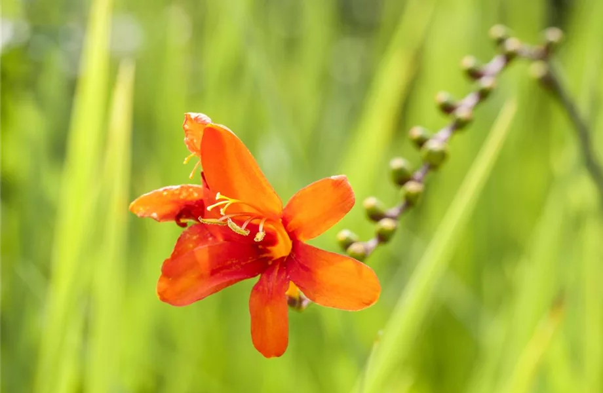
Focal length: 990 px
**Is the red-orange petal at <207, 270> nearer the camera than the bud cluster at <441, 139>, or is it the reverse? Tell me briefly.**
Closer: the red-orange petal

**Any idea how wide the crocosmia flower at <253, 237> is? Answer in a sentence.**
It's about 0.042 m across.

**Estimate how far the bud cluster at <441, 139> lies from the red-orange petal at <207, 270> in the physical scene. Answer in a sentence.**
It comes to 0.082 m.

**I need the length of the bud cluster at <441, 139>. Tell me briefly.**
Probably 0.076 m.

